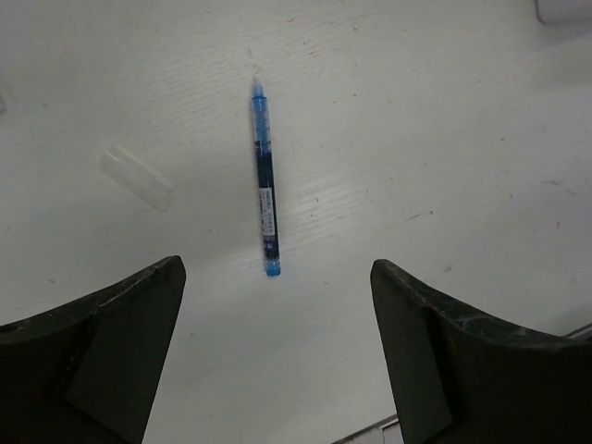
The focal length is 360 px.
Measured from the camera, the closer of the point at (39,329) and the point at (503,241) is the point at (39,329).
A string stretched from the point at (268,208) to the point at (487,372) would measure 175 mm.
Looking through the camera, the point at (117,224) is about 213 mm away.
